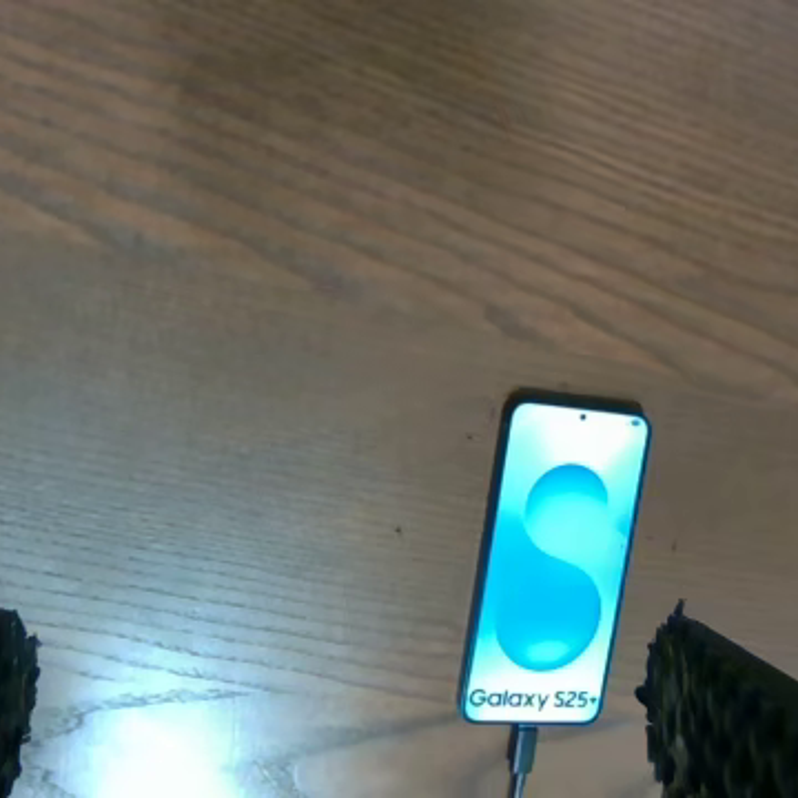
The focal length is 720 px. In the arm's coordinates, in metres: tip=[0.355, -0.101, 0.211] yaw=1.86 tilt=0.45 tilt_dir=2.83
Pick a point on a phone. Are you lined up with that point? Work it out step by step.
Phone: at (570, 457)
Going straight down, the gripper lands at: (208, 436)
Error right in the image ≈ 0.165 m
Error up in the image ≈ -0.013 m
Image right, in the arm's axes = (cos(yaw), sin(yaw)) = (cos(1.86), sin(1.86)) = (-0.285, 0.958)
Image up, in the arm's axes = (-sin(yaw), cos(yaw)) = (-0.958, -0.285)
Move = error right × image right + error up × image up = 0.165 × (-0.285, 0.958) + (-0.013) × (-0.958, -0.285) = (-0.035, 0.162) m
Goal = tip + move = (0.355, -0.101) + (-0.035, 0.162) = (0.320, 0.061) m
Distance to move = √((-0.035)² + 0.162²) = 0.166 m
Lined up (within 0.02 m)? 0.166 ≥ 0.02, so no
